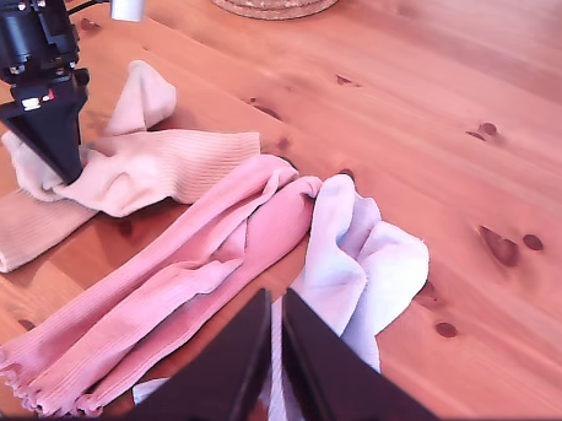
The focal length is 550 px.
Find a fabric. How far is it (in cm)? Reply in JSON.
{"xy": [140, 312], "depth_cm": 35.3}
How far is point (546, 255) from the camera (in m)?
0.415
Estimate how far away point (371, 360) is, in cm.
32.1
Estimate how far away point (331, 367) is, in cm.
9.2
